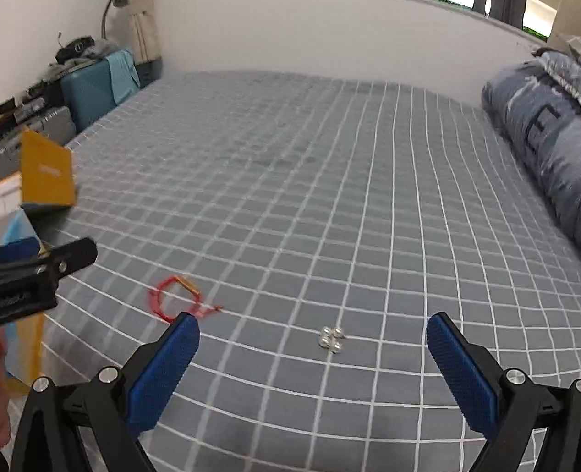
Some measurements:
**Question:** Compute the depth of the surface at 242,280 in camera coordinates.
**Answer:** 0.339 metres from the camera.

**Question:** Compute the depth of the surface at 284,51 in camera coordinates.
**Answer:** 0.930 metres from the camera.

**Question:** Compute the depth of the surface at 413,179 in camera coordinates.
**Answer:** 0.544 metres from the camera.

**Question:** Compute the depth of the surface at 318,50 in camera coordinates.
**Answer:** 0.899 metres from the camera.

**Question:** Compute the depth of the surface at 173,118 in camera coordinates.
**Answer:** 0.785 metres from the camera.

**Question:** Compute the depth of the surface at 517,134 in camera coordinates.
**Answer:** 0.593 metres from the camera.

